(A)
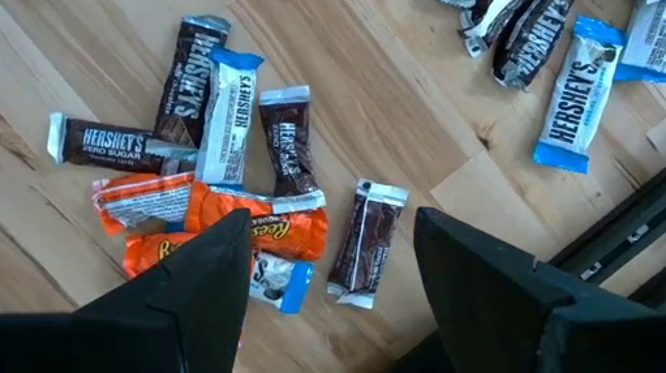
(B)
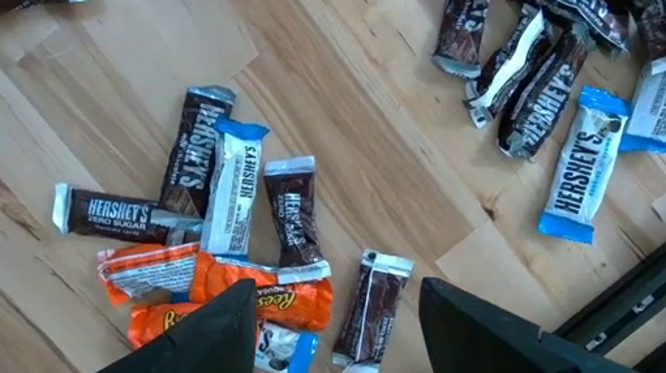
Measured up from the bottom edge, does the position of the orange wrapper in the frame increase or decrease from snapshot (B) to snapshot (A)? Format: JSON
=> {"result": "increase"}
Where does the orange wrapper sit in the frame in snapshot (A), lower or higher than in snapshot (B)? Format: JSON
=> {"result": "higher"}
